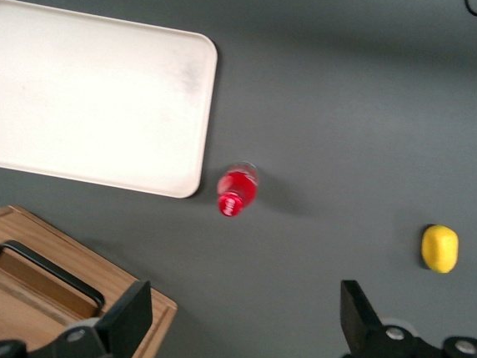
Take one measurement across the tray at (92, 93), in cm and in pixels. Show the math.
Physical size ≈ 27.0 cm
Edge pixels: (80, 180), (108, 18)
Size in pixels = √((108 − 80)² + (180 − 18)²) = 164 px
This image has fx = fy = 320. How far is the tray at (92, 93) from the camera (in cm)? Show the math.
Distance from the camera = focal length × physical size ÷ size in pixels = 320 × 27.0 ÷ 164 = 52.7 cm
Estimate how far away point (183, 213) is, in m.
0.559
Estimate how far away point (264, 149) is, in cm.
54.0
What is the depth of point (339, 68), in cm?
51.7
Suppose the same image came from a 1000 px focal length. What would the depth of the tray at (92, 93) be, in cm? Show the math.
Distance from the camera = focal length × physical size ÷ size in pixels = 1000 × 27.0 ÷ 164 = 164.6 cm
